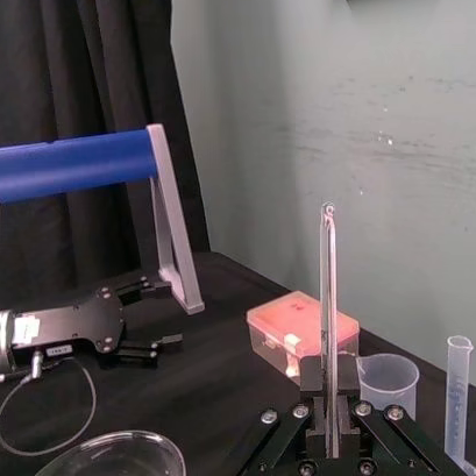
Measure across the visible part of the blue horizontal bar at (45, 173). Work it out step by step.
Actual span ≈ 6.9 cm
Edge pixels: (40, 143), (49, 195)
Apparent span = √((49 − 40)² + (195 − 143)²) = 53 px
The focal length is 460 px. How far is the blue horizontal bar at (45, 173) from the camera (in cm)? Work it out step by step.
Distance from the camera = focal length × actual span / apparent span = 460 × 6.9 / 53 = 59.9 cm
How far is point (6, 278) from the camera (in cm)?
114.7
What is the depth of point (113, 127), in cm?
105.8
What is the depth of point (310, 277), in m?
1.190
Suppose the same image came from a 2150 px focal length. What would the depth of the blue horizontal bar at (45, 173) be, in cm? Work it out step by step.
Distance from the camera = focal length × actual span / apparent span = 2150 × 6.9 / 53 = 279.9 cm
